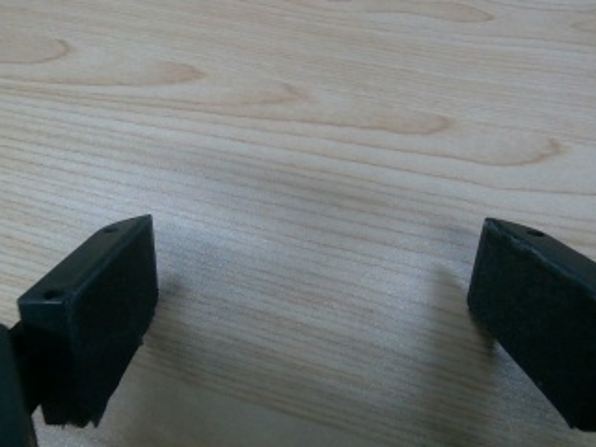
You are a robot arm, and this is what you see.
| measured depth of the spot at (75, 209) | 0.11 m |
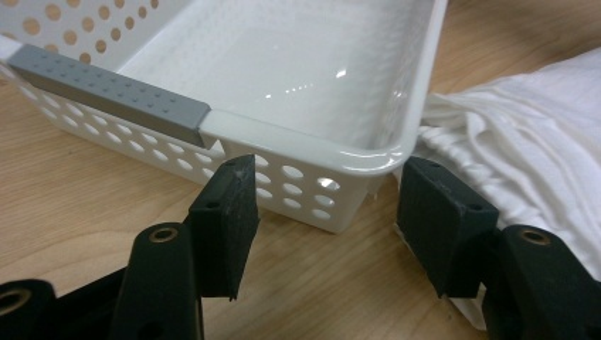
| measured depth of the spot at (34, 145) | 0.19 m |
